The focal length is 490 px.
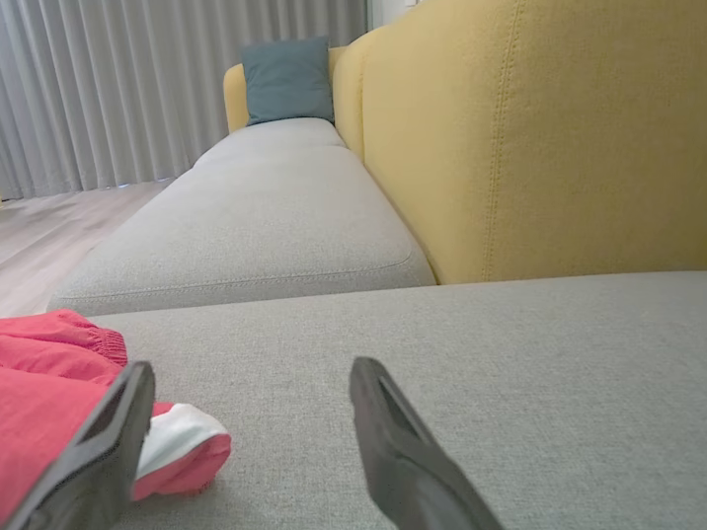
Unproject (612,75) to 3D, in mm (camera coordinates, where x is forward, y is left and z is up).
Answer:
(539, -237, 174)

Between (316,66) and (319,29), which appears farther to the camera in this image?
(319,29)

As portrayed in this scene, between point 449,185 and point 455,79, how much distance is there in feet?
0.39

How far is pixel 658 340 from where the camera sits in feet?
1.17

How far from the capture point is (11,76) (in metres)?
3.35

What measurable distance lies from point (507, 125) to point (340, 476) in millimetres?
441

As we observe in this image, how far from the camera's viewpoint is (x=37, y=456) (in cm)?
18.0

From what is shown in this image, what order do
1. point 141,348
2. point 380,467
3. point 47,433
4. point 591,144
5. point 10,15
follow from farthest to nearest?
point 10,15, point 591,144, point 141,348, point 47,433, point 380,467

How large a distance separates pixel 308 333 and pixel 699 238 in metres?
0.46

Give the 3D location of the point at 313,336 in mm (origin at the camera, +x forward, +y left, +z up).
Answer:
(371, 30, -54)

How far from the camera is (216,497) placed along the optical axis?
8.54 inches

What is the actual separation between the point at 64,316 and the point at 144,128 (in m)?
3.70

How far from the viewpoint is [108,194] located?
3333mm

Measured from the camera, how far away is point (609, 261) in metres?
0.60

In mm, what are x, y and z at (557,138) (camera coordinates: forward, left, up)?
(557, -197, 122)

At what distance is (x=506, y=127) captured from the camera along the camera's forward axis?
56.5 centimetres

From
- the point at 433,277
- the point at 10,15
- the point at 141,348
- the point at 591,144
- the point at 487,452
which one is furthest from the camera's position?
the point at 10,15

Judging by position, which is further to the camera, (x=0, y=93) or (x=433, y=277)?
(x=0, y=93)

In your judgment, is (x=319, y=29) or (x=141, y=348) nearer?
(x=141, y=348)

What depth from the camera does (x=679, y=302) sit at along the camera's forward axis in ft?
1.37

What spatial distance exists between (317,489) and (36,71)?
4183 mm

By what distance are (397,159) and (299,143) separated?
739 mm

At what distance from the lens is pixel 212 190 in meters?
1.00
